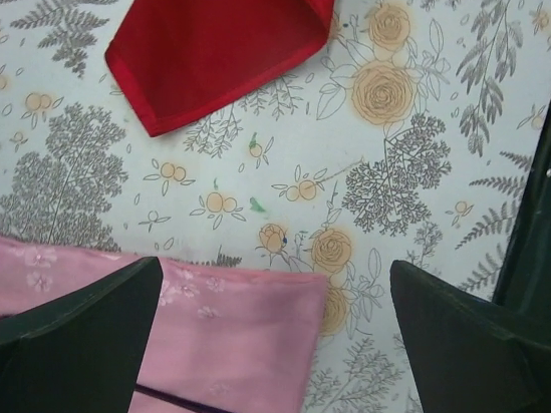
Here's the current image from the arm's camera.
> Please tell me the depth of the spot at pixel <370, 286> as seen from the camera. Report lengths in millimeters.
261
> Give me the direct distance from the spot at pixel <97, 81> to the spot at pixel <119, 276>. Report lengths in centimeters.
18.0
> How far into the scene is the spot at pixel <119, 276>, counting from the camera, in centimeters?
11.9
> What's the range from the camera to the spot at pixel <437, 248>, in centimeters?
26.0
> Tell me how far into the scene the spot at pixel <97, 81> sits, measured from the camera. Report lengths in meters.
0.253
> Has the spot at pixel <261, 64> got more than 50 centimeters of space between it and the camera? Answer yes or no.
no
